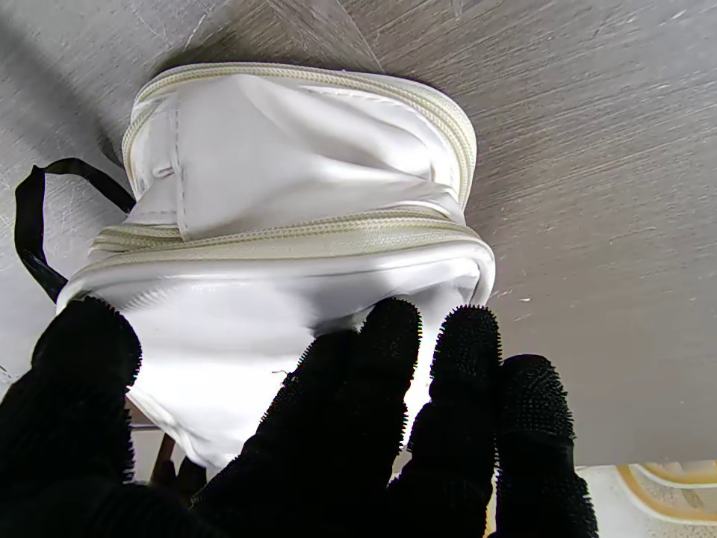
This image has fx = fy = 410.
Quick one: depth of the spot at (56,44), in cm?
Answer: 13.9 centimeters
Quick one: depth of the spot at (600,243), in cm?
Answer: 21.4 centimeters
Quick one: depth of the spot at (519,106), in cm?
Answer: 15.8 centimeters
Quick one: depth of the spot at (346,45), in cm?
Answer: 14.1 centimeters
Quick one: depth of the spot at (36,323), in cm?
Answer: 31.9 centimeters
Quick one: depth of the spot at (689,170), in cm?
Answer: 17.9 centimeters
